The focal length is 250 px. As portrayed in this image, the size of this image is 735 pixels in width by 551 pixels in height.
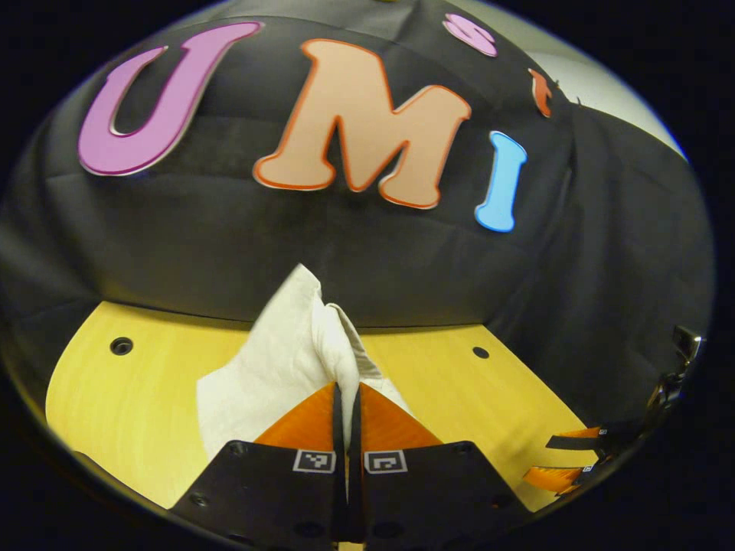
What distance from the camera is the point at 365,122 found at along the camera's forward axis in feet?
0.922

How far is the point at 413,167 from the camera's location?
351mm

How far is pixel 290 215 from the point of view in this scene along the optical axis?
13.00 inches

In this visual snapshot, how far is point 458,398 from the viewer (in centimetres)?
40.4

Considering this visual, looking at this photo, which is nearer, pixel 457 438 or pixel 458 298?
pixel 457 438

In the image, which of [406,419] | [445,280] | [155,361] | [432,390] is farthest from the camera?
[445,280]

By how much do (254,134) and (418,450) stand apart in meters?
0.365

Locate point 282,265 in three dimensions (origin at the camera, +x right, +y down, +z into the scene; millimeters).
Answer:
(-136, -18, 375)

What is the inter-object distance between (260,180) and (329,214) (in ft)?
0.382

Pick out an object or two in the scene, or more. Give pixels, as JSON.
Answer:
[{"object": "tabletop", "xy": [121, 346]}]

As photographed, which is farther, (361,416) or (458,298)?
(458,298)

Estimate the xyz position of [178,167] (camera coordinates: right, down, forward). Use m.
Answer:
(-0.250, -0.167, 0.224)

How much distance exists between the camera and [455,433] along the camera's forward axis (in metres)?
0.309

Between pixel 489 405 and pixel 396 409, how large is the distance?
0.430 m

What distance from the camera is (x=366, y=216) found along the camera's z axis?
37.4 centimetres

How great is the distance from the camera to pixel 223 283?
35.8cm

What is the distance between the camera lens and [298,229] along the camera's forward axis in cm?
34.8

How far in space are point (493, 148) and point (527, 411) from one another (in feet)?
2.032
